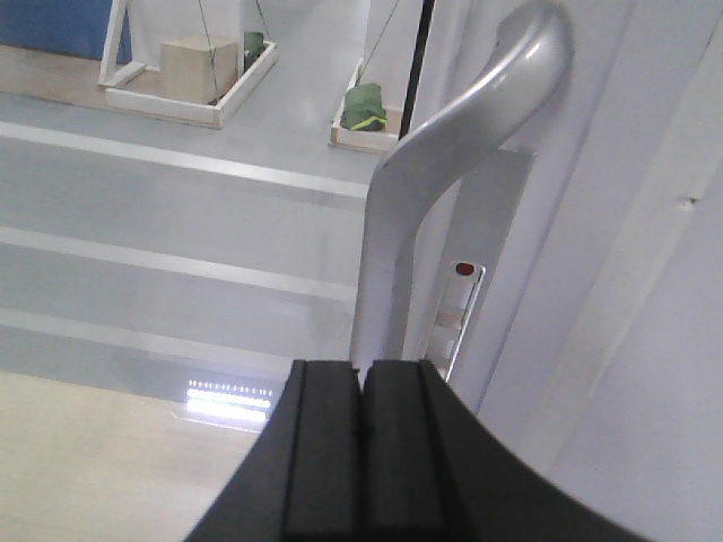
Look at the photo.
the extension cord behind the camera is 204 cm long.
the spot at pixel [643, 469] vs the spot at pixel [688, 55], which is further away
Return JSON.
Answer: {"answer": "spot at pixel [643, 469]"}
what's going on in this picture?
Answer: a dark gripper is pointed at a curved grey handle-like piece in front of pale panels, with some white-edged trays holding things in the background.
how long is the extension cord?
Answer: 204 cm
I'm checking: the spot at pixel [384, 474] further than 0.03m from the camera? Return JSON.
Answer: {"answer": true}
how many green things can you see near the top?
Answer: there are two green things.
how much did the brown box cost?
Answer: can't tell from the photo
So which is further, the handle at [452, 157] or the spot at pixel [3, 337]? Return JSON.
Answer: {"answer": "spot at pixel [3, 337]"}
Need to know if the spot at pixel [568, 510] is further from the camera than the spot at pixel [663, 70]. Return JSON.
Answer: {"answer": false}
